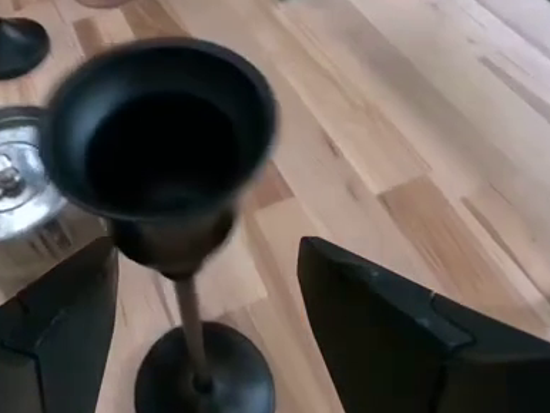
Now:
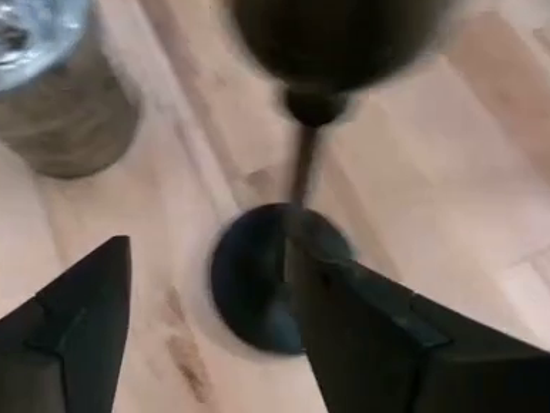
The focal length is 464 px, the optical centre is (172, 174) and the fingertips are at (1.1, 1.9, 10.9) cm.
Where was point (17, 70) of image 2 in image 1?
[10, 219]
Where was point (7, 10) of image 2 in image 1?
[6, 162]
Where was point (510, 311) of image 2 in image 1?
out of view
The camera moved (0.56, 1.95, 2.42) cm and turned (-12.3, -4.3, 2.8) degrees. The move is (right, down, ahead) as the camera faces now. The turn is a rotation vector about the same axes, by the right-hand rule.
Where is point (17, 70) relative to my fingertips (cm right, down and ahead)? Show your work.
Same point in image 1: (10, 219)
Lens distortion: small
With the camera's turn undone = (10, 219) rotated by (12.3, 4.3, -2.8) degrees = (48, 126)
Shift in y = 126 - 70 = 56 px
Pixels from centre = 126 - 174 = -48 px
Depth = (focal length * move down - pixels from centre * move ahead) / shift = (464 * 1.95 - (-48) * 2.42) / 56 = (904.8 - (-116.16)) / 56 = 1020.96 / 56 = 18.2 cm
Right of the camera = (x - centre x) * depth / focal length = (17 - 172) * 18.2 / 464 = -6.1 cm
Down from the camera = (y - centre y) * depth / focal length = (70 - 174) * 18.2 / 464 = -4.1 cm
From the fingertips = (right, down, depth) - fingertips = (-6.1, -4.1, 18.2) - (1.1, 1.9, 10.9) = (-7.2, -6.0, 7.3) cm
Would closing now pinch that exact spot? no
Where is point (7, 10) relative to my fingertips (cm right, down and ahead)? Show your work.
Same point in image 1: (6, 162)
Lens distortion: small
With the camera's turn undone = (6, 162) rotated by (12.3, 4.3, -2.8) degrees = (38, 69)
Shift in y = 69 - 10 = 59 px
Pixels from centre = 69 - 174 = -105 px
Depth = (focal length * move down - pixels from centre * move ahead) / shift = (464 * 1.95 - (-105) * 2.42) / 59 = (904.8 - (-254.1)) / 59 = 1158.9 / 59 = 19.6 cm
Right of the camera = (x - centre x) * depth / focal length = (7 - 172) * 19.6 / 464 = -7.0 cm
Down from the camera = (y - centre y) * depth / focal length = (10 - 174) * 19.6 / 464 = -6.9 cm
From the fingertips = (right, down, depth) - fingertips = (-7.0, -6.9, 19.6) - (1.1, 1.9, 10.9) = (-8.1, -8.8, 8.7) cm
Would closing now pinch that exact spot? no
